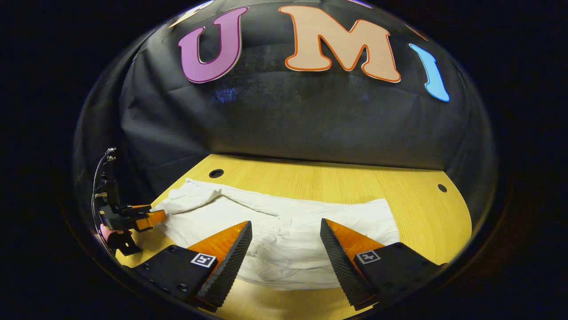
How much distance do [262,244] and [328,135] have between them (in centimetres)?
36.1

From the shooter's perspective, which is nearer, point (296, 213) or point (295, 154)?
point (296, 213)

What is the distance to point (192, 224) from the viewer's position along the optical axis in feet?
0.803

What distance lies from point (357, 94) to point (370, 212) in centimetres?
33.1

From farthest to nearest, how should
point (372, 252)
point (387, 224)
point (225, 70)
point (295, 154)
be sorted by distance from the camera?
1. point (295, 154)
2. point (225, 70)
3. point (387, 224)
4. point (372, 252)

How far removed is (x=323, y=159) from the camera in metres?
0.466

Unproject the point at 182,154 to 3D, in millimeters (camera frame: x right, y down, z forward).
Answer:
(-398, -43, 447)

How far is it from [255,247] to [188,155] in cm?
46.3

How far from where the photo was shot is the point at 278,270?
16.6 centimetres

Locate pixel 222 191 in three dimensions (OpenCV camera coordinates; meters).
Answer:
(-0.164, 0.083, 0.347)

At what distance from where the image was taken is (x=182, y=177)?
0.417m

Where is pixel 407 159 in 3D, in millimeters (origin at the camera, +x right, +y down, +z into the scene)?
(450, -18, 378)

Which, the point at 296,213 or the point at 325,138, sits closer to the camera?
the point at 296,213

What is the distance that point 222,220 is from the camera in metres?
0.266

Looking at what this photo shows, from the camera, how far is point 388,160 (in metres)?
0.402

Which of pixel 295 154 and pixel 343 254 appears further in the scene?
pixel 295 154

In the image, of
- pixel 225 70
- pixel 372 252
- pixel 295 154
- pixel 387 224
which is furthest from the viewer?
pixel 295 154

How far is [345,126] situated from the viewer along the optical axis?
0.370 meters

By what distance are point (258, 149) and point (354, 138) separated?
1.033ft

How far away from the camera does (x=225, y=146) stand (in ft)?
1.590

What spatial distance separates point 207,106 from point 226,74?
13.4cm

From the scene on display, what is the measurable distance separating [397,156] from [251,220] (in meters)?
0.506

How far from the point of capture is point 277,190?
0.377 metres
